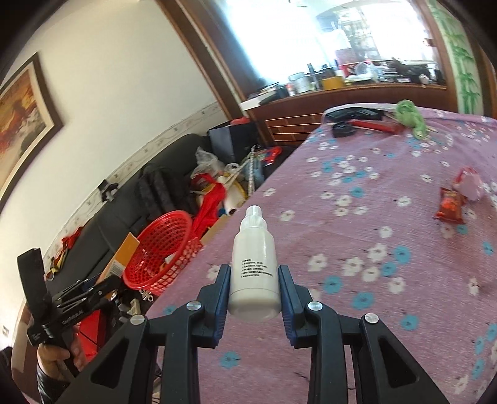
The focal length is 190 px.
1. From this photo, how wide is the white plastic bottle? Use millimeters. A rough figure will do. Tell me briefly.
Approximately 27 millimetres.
2. Length of the straight line joining the purple flowered tablecloth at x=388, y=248 and the white plastic bottle at x=255, y=264? Use millimeters. A rough figure will do. Tell me briefly.
Approximately 183 millimetres.
3. what is distance of the basket to the camera
Use millimeters. A rough figure will do. Tell me briefly.
Roughly 467 millimetres from the viewpoint.
